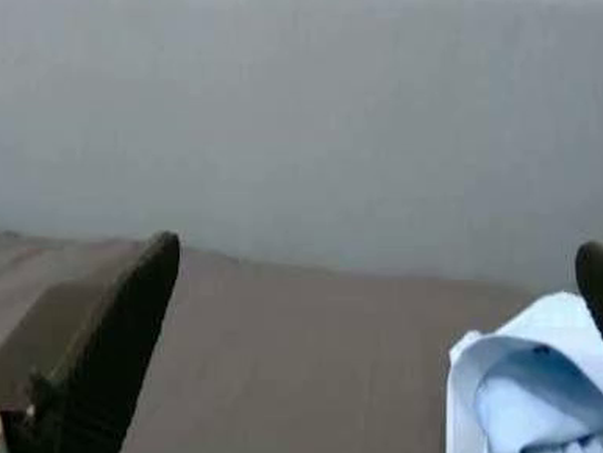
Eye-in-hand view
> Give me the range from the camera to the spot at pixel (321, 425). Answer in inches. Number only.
20.0
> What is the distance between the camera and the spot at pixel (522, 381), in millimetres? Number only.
457
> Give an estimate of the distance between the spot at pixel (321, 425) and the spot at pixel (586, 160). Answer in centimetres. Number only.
50.8
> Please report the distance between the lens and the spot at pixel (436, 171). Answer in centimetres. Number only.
76.7
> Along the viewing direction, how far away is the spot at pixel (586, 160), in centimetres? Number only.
72.4
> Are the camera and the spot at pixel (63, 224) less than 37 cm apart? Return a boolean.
False
